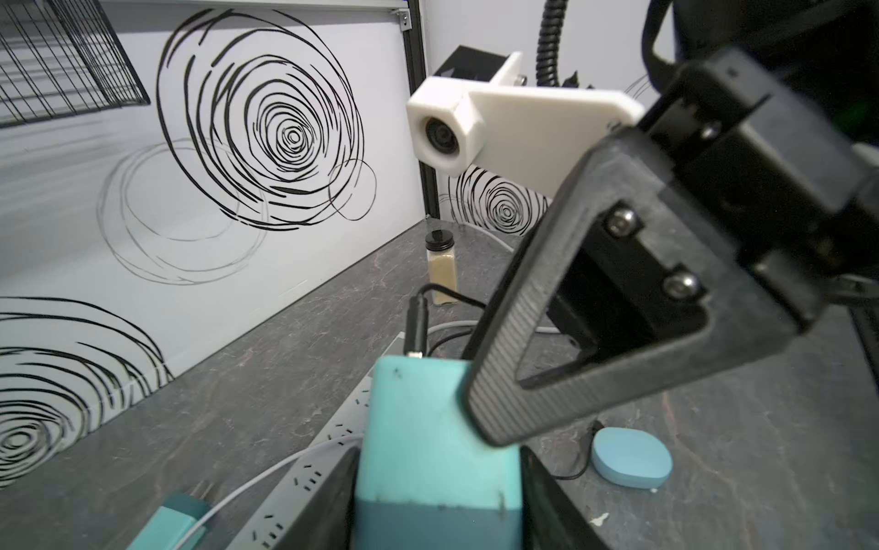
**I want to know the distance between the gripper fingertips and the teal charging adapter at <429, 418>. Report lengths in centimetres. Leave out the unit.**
2.5

